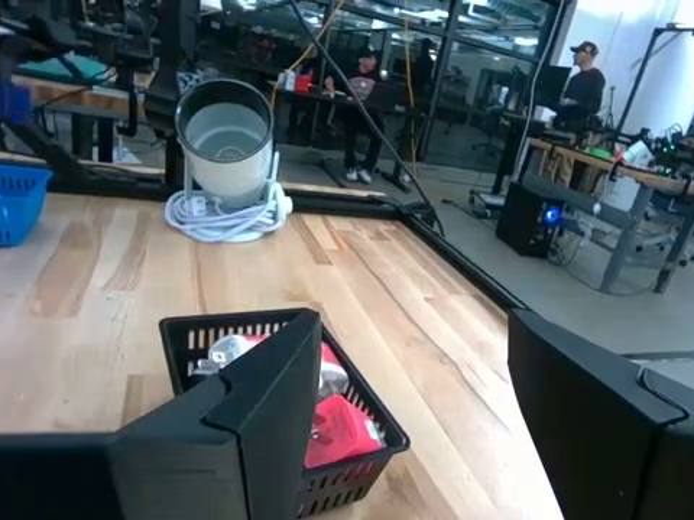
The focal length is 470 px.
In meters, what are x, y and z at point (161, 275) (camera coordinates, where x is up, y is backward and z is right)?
(-0.016, -0.503, -0.192)

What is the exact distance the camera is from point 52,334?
383 mm

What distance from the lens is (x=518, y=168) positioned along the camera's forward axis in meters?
3.52

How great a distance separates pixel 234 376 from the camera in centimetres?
7.6

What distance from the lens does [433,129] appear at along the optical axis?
4211mm

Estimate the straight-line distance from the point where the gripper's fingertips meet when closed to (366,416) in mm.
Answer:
184

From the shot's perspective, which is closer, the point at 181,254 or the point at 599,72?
the point at 181,254

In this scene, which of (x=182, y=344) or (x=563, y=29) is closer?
(x=182, y=344)

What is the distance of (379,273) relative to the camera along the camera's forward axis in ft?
1.99

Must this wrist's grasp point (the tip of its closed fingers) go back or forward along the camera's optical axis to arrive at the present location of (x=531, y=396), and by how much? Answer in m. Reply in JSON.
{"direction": "back", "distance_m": 0.019}

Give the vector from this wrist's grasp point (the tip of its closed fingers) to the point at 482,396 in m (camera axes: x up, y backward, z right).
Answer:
(-0.100, -0.292, 0.099)

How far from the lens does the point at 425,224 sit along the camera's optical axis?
2.643 ft

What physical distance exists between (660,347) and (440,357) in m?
2.43

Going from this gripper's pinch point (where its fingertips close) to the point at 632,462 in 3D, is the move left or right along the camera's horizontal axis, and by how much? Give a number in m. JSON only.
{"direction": "right", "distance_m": 0.019}

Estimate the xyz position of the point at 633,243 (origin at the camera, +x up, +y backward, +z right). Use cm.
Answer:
(10.7, -285.4, 182.8)

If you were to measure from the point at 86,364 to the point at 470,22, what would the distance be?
4.38m

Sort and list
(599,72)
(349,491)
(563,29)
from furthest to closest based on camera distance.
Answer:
(563,29) → (599,72) → (349,491)

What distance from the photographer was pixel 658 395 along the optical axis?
2.43 inches

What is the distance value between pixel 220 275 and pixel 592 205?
10.219ft

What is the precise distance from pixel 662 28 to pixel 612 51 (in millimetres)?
349

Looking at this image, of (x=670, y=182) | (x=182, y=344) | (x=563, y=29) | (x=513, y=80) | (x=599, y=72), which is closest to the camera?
(x=182, y=344)

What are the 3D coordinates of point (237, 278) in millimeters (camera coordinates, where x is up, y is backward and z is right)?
(-20, -530, -119)

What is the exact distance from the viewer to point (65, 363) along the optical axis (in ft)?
1.16

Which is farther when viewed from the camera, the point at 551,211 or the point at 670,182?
the point at 551,211

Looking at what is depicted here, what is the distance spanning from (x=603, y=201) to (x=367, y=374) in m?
3.27

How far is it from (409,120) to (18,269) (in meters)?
3.94

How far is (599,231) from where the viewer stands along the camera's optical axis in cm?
310.7
